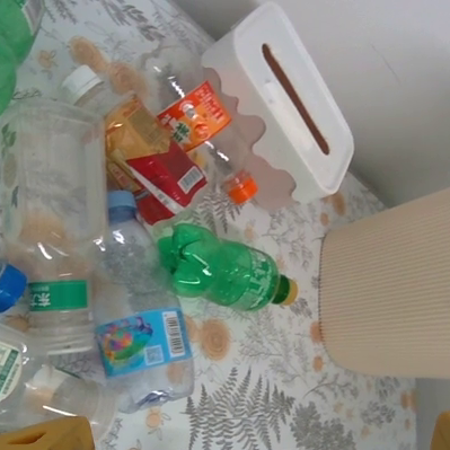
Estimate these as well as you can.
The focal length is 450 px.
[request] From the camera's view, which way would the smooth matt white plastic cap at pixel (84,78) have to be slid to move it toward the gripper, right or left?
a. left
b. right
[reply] b
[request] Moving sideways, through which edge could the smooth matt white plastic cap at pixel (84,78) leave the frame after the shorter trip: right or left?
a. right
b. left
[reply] b
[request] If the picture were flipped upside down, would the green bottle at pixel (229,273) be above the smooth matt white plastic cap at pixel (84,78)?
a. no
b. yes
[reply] b
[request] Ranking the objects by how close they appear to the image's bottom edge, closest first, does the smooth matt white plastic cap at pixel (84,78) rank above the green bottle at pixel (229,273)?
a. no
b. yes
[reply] a
